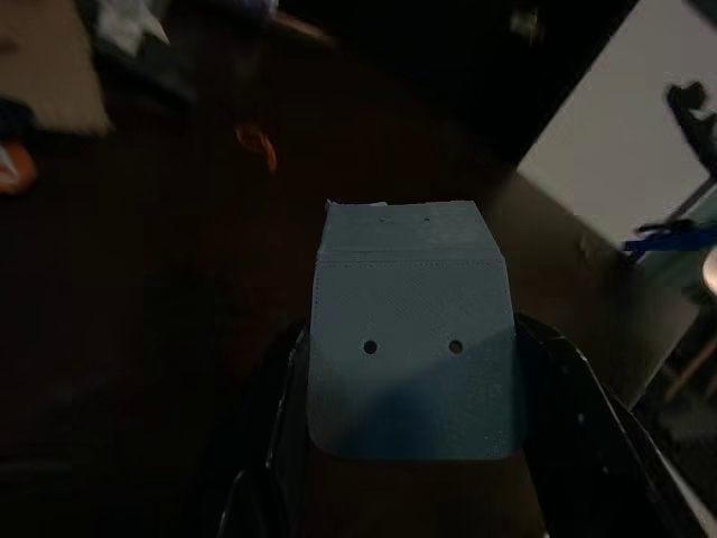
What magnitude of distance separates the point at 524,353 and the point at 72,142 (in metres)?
0.24

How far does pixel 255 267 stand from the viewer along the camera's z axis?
233mm

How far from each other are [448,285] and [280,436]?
0.05m

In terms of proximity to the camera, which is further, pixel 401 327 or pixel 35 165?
pixel 35 165

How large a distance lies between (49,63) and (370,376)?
0.24 meters

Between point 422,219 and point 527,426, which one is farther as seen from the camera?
point 422,219

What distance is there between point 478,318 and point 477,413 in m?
0.02

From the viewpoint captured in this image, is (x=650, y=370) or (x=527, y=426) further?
(x=650, y=370)

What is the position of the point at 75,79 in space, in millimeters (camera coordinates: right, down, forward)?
(-146, -97, 230)

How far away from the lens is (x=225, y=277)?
0.22m

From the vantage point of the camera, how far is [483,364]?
9.7 cm

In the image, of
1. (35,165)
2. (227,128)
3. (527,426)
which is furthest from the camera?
(227,128)

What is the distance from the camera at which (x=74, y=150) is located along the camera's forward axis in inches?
9.02

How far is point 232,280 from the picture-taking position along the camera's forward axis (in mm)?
219

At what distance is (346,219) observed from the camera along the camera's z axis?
0.13m

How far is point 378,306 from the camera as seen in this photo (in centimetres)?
10.3

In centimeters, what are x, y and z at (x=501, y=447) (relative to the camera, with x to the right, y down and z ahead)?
(2.8, 3.6, 9.1)

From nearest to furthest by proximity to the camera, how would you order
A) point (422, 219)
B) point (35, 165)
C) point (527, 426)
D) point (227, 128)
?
point (527, 426) → point (422, 219) → point (35, 165) → point (227, 128)

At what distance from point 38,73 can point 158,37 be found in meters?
0.10

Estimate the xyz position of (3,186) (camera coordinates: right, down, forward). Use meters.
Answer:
(-0.146, -0.034, 0.183)

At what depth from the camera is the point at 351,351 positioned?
0.10m

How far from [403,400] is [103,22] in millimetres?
308

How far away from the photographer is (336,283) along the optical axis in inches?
4.17
